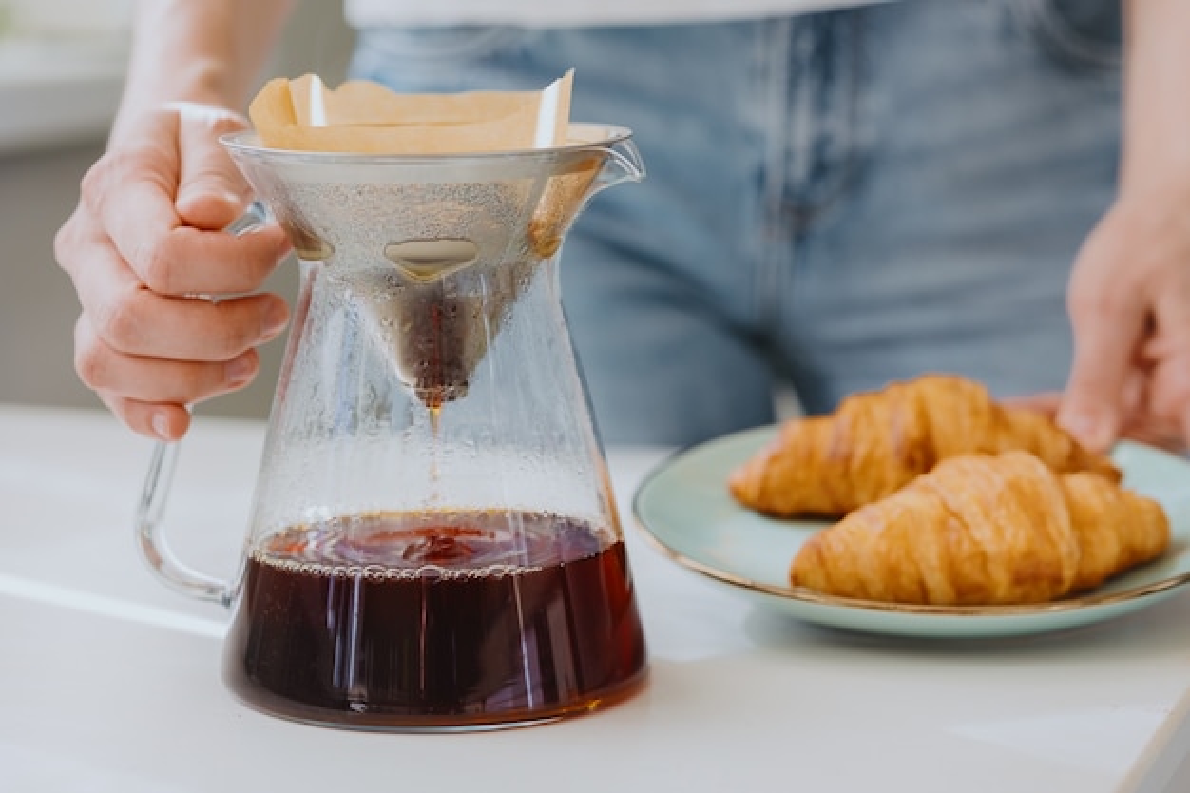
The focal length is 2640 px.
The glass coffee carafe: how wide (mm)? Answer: 115 mm.
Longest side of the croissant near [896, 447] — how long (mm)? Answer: 128 mm.
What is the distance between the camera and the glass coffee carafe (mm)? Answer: 691 mm.
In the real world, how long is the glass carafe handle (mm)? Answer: 111 mm.
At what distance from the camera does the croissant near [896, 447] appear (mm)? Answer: 884 mm.
